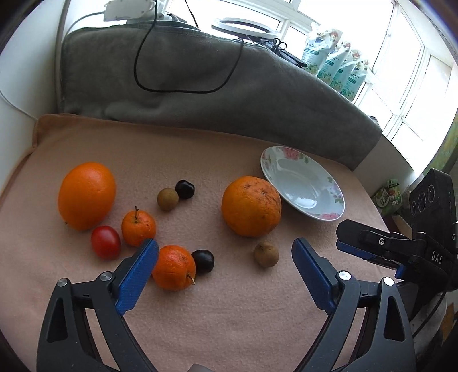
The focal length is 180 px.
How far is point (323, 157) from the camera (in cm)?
43.2
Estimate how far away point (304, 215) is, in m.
0.264
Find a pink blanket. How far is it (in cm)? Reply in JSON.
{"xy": [229, 309], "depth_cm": 13.9}
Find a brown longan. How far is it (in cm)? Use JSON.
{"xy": [266, 254], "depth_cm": 17.4}
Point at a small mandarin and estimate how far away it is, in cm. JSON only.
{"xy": [174, 267], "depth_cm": 12.4}
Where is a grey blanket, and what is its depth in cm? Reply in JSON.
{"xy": [200, 100], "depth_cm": 26.5}
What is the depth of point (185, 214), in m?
0.204
